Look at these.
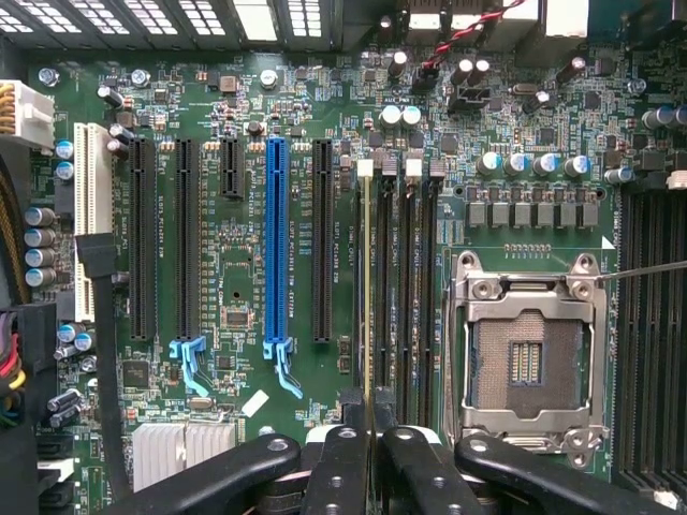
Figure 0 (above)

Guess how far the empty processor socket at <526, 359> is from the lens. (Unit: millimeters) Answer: 196mm
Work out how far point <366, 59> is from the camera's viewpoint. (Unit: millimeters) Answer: 193mm
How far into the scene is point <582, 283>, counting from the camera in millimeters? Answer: 191mm
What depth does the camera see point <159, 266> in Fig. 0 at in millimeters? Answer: 195mm
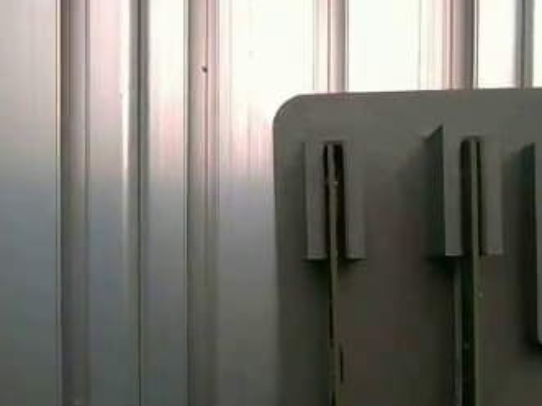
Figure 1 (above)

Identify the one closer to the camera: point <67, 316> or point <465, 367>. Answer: point <465, 367>
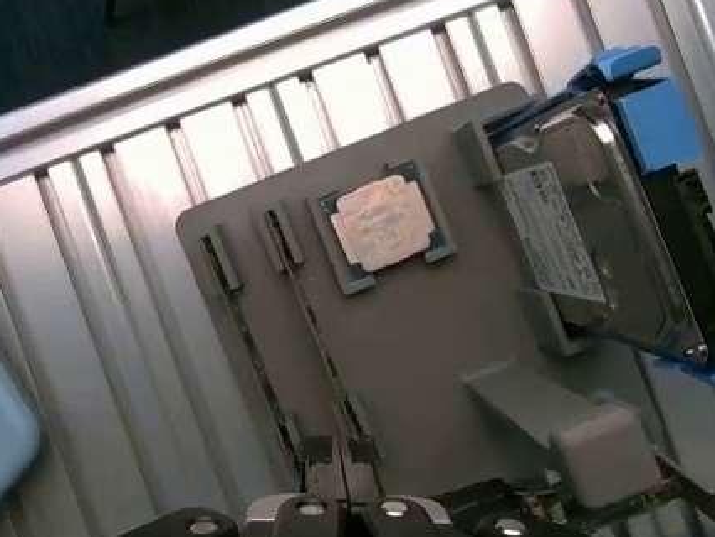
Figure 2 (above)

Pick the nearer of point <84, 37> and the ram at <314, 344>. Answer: the ram at <314, 344>
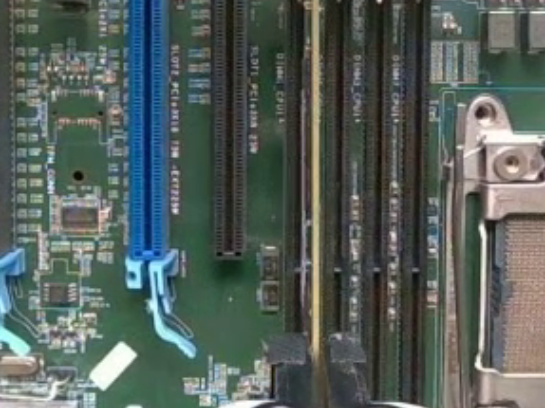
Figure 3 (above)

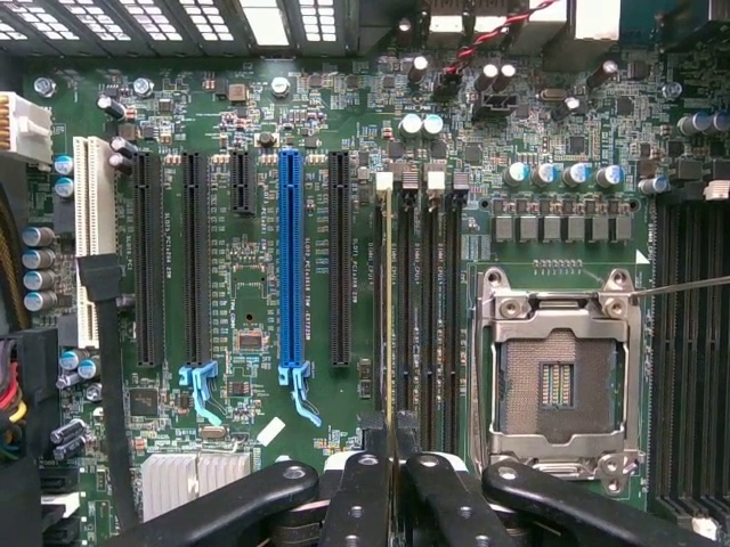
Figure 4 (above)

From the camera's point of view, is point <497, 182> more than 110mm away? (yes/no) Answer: yes
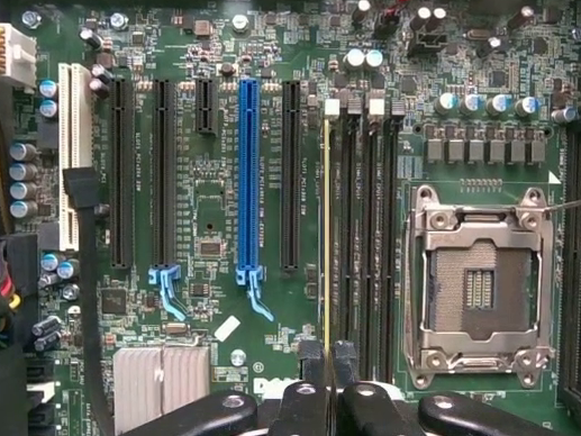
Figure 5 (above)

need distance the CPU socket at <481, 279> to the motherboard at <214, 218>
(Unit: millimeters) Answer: 137mm
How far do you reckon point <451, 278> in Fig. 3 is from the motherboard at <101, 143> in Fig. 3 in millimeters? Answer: 99mm
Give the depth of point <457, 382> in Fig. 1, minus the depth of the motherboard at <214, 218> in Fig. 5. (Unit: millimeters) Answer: -42mm
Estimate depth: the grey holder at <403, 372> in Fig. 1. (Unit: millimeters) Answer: 187mm
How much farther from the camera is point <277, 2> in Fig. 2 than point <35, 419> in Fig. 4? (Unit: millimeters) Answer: 977mm
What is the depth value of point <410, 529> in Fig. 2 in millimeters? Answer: 101mm
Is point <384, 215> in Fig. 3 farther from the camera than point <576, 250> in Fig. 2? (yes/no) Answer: no
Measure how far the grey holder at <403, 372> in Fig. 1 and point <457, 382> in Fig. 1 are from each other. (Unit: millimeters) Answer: 17mm
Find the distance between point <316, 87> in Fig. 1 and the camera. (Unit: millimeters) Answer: 205mm
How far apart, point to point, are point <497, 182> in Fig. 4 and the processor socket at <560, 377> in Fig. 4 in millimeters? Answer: 90mm
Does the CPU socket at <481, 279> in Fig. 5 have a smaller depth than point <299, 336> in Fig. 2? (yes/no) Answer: yes
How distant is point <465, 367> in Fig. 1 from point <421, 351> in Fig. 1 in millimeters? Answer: 18mm
